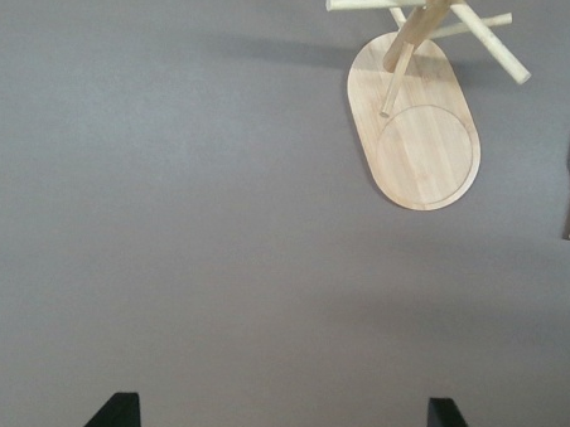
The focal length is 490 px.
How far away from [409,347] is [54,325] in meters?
0.46

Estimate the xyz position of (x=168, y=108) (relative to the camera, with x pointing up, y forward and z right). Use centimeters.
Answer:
(12.8, 61.7, -14.2)

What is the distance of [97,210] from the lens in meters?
0.63

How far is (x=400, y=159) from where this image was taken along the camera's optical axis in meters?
0.60

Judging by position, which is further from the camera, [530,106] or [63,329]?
[63,329]

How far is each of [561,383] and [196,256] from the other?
0.51 meters

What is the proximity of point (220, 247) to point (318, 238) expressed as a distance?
12.5 cm

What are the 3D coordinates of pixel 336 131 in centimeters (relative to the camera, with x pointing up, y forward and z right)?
(10.1, 60.9, 6.4)

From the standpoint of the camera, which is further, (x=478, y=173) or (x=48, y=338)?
(x=48, y=338)

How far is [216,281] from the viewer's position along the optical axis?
62.9 cm

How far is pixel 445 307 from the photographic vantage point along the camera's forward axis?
61.8 centimetres

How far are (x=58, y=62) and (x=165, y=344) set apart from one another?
1.229 ft

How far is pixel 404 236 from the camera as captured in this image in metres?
0.61

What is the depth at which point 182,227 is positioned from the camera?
2.055 ft

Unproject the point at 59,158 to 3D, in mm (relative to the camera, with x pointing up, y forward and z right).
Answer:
(68, 627, -279)

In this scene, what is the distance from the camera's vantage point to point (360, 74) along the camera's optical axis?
59.4cm

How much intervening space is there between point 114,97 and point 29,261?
23.5cm

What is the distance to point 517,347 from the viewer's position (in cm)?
61.7

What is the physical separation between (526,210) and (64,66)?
601mm

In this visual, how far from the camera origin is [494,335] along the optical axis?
0.62m
